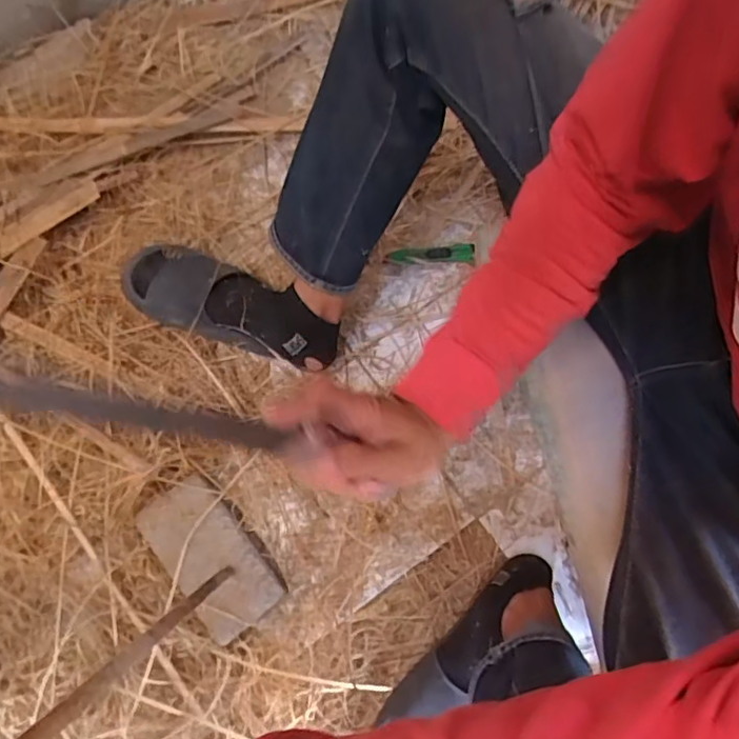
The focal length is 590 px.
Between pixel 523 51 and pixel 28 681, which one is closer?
pixel 523 51

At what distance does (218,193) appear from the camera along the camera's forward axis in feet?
3.167

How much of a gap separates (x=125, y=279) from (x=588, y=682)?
80.2 cm

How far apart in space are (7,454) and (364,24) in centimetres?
74.8

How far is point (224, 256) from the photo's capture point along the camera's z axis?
946mm

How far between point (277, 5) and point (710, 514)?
1027mm

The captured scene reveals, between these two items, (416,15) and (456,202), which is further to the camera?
(456,202)

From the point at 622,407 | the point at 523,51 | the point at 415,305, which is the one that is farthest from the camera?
the point at 415,305

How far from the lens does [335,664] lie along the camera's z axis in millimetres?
802

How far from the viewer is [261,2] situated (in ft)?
3.380

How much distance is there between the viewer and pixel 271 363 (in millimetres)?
905

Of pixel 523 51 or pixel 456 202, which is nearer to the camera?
pixel 523 51

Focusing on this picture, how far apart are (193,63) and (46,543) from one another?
2.633 ft

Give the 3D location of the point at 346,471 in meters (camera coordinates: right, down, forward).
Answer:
(-0.015, 0.067, 0.389)

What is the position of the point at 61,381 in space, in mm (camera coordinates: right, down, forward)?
(-435, 17, 841)

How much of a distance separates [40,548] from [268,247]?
550 millimetres

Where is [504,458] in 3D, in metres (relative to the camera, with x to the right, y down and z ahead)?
(0.196, 0.129, 0.857)

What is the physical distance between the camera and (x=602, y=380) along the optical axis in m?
0.613

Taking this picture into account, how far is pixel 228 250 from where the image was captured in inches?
37.34

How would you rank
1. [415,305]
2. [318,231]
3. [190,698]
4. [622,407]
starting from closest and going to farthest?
[622,407], [318,231], [190,698], [415,305]

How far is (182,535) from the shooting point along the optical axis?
2.663 feet

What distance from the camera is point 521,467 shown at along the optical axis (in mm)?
851

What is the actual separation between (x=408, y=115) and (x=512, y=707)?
0.525 meters
